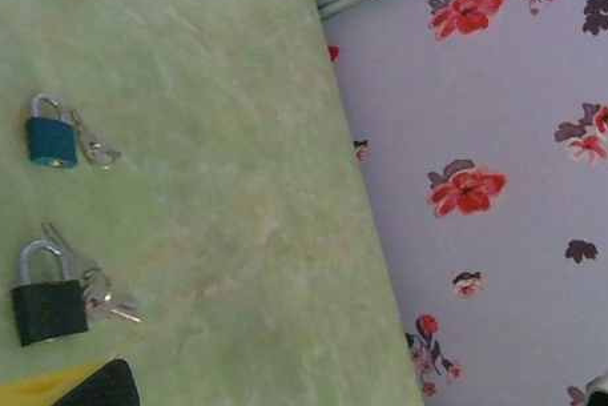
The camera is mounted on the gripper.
Could you check whether the gripper is right or left of the black padlock at (48, 308) in this image?
right
Is the blue padlock at (49, 139) out of reach for the gripper fingertips if they can only go 10 centimetres in a straight line?
Yes.
Considering only the image's vertical axis, to reach the blue padlock at (49, 139), which way does the black padlock at (48, 308) need to move?
up
After a forward step of 6 centimetres, would the gripper's fingertips sit beyond the black padlock at (48, 308)?
No.
